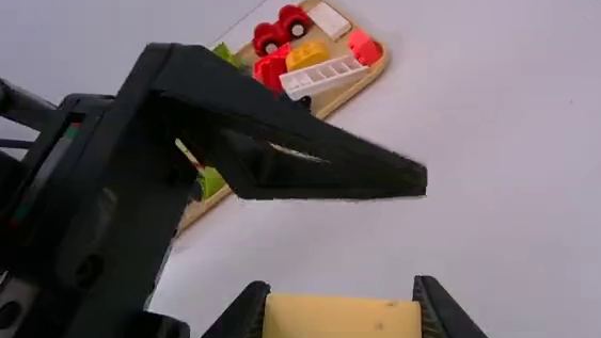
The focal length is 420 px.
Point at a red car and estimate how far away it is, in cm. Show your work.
Location: (293, 23)
Edges: (254, 47), (305, 12)
Span in the image = √((305 - 254)² + (47 - 12)²) = 62 px
Actual span ≈ 9.2 cm
Depth = focal length × actual span / span in the image = 420 × 9.2 / 62 = 62.3 cm
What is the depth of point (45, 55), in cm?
68.8
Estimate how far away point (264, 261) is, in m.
0.413
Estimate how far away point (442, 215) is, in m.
0.347
